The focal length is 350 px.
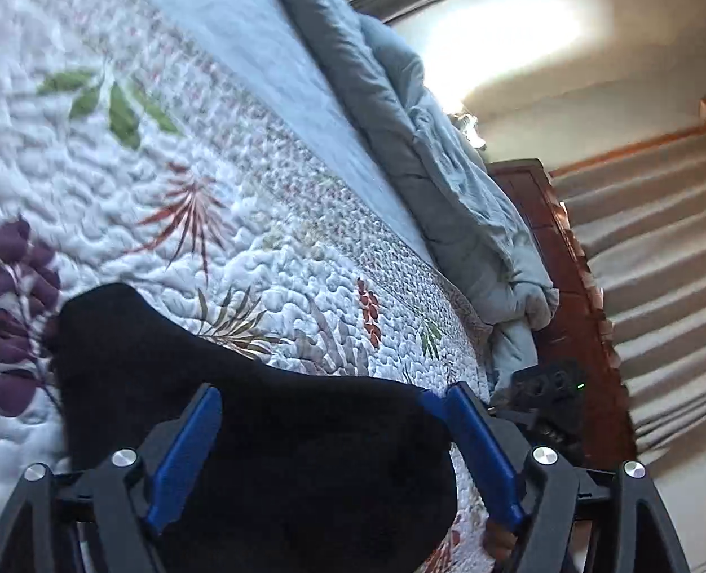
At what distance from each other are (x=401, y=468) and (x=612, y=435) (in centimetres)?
137.8

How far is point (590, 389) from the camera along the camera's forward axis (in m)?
1.152

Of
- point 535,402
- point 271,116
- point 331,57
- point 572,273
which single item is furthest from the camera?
point 572,273

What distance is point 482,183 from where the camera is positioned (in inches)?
38.93

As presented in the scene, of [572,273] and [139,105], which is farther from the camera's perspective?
[572,273]

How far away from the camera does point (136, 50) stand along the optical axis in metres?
0.210

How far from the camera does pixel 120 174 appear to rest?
0.573 ft

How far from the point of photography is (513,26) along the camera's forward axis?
1.401m

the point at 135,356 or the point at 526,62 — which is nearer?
the point at 135,356

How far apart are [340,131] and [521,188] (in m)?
1.383

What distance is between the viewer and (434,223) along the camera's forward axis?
868 millimetres

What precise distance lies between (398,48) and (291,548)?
3.907ft

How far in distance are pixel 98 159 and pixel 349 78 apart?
2.350ft

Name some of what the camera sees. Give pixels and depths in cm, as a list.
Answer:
- pants (272, 479): 16.8 cm
- grey duvet (453, 180): 87.0 cm
- quilt (277, 225): 33.3 cm

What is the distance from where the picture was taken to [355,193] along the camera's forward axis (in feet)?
1.899

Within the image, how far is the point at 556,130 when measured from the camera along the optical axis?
1.758 metres

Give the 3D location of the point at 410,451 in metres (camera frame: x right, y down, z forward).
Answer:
(0.051, 0.141, 0.272)

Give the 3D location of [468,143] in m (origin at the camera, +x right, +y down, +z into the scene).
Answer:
(0.537, -0.658, 1.438)
